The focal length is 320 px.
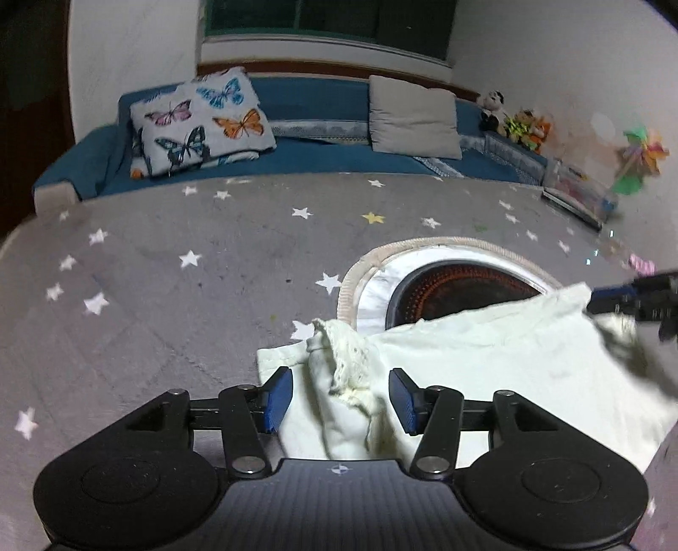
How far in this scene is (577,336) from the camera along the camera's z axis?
0.253 metres

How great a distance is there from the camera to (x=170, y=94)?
1.047 m

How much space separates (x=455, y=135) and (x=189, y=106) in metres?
1.474

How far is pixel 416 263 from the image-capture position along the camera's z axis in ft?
1.020

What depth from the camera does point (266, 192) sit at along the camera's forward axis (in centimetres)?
37.3

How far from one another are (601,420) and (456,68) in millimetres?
2892

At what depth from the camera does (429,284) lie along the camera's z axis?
293mm

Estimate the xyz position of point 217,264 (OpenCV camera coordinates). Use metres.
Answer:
(-0.112, -0.030, 0.265)

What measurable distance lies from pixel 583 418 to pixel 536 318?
10.7 cm

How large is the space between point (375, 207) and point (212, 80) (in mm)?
1331

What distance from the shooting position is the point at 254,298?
0.242 metres

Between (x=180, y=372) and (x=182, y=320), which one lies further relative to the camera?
(x=182, y=320)

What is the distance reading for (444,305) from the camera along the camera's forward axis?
0.274 m

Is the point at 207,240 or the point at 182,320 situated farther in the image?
the point at 207,240

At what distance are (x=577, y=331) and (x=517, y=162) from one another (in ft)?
5.939

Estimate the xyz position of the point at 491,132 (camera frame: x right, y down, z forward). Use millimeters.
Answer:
(1006, -1128, 1759)

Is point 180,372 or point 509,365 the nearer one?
point 180,372

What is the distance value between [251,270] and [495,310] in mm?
219

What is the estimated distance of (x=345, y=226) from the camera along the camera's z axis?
337mm

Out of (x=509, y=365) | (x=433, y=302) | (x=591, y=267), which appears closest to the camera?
(x=509, y=365)

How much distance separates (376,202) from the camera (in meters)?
0.391

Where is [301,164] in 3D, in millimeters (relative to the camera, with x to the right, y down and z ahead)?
(-179, -581, 1278)

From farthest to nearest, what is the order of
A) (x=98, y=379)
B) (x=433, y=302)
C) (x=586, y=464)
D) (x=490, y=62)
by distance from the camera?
(x=490, y=62)
(x=433, y=302)
(x=98, y=379)
(x=586, y=464)
